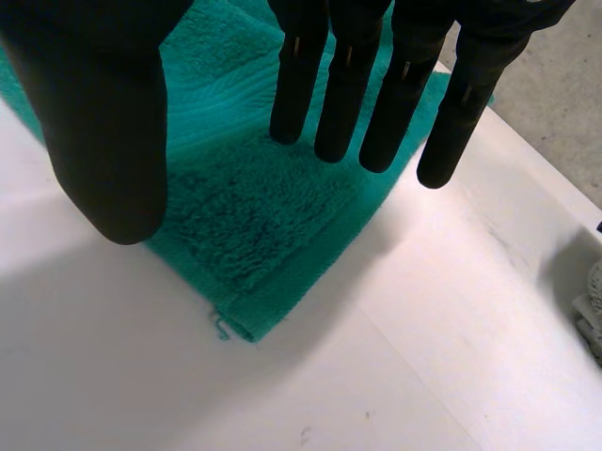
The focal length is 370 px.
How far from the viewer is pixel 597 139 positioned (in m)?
0.51

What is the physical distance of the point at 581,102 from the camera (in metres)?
0.51

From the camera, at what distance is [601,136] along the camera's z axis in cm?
50.4

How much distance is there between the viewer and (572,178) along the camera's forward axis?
0.54 meters

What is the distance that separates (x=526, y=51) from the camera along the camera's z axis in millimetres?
520

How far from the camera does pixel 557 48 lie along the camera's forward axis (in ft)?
1.64
